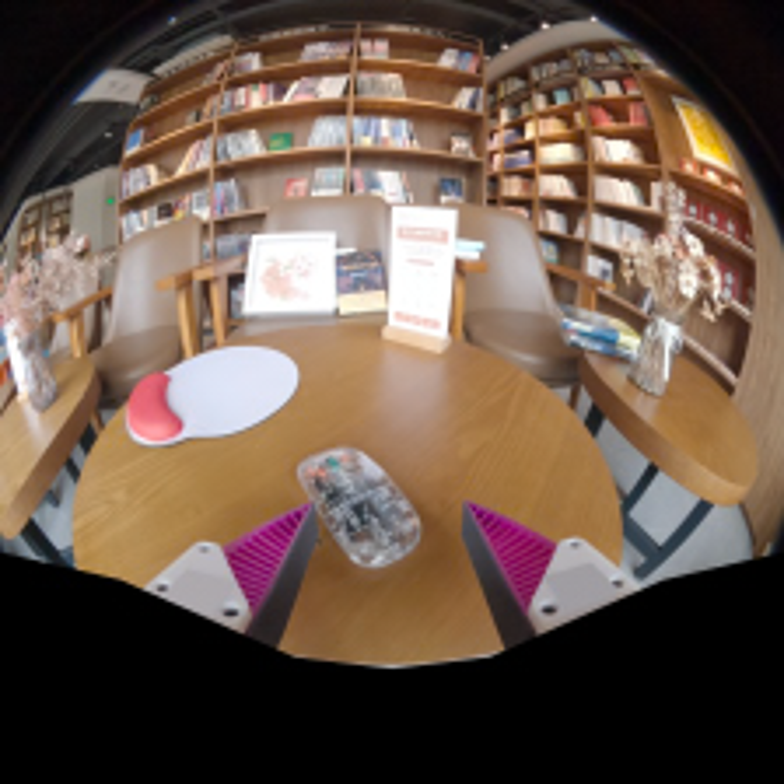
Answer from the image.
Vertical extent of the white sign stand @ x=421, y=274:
20.9 centimeters
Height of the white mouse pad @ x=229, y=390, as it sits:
2.0 centimeters
